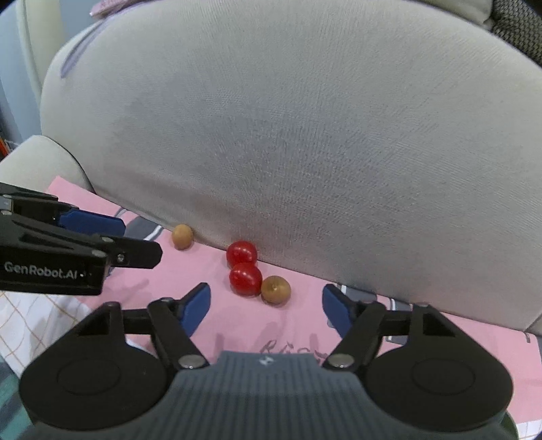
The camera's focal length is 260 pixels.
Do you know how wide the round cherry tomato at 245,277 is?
Approx. 3.0cm
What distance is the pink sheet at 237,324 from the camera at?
Approx. 21.3cm
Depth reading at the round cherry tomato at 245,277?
Approx. 22.9cm
